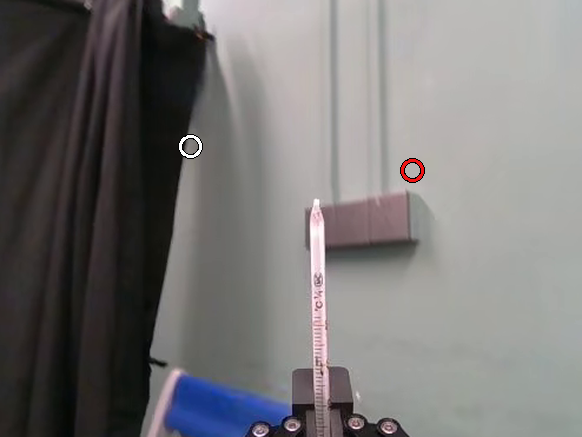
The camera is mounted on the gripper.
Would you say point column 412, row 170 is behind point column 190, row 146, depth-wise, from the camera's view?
no
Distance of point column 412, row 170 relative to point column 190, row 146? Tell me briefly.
My estimate is 87.1 cm.
